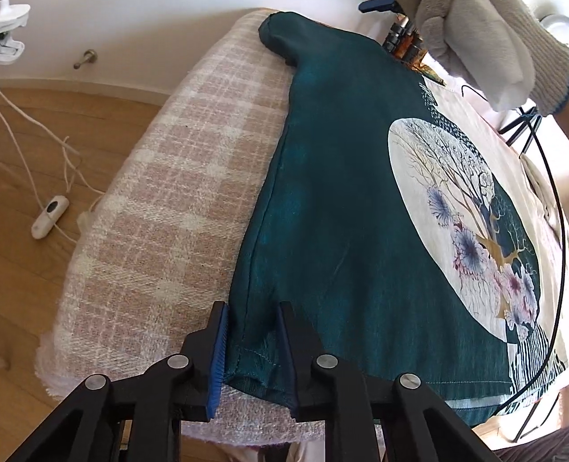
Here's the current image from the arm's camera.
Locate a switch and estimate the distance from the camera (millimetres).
column 49, row 210, 411 mm
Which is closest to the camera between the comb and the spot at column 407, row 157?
I don't see any comb in this image.
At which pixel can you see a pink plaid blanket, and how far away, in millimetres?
column 169, row 210, 141 mm
